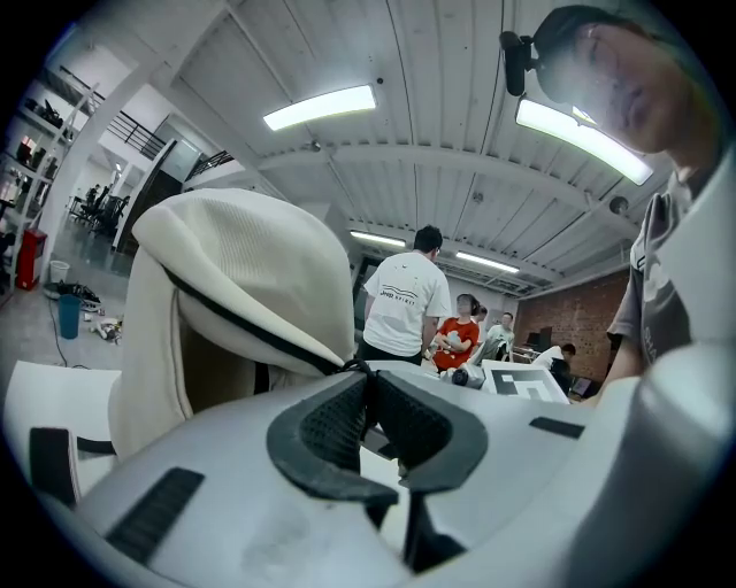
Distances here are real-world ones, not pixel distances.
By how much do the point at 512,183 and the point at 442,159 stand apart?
2.844 feet

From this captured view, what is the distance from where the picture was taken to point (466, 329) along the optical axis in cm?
149.0

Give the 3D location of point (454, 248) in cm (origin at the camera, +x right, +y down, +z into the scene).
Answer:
(168.7, -83.1, 320.7)

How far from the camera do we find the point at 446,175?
1.787 metres

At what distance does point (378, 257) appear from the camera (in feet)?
15.201

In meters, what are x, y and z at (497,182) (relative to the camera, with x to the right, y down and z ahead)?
(1.458, -1.243, 1.533)

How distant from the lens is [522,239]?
2.210 meters

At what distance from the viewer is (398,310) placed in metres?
1.027

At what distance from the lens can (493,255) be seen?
2.934m

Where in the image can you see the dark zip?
[248, 327]

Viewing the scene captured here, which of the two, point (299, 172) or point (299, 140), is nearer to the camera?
point (299, 140)

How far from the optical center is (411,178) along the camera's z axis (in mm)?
2075

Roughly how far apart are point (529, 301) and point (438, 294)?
14.527 feet

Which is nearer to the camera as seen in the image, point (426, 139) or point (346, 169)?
point (426, 139)

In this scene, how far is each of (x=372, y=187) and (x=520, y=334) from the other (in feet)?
15.506

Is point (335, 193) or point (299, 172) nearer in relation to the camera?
point (299, 172)

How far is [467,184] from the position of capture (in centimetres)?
178.2

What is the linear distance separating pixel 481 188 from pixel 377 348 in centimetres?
220.2
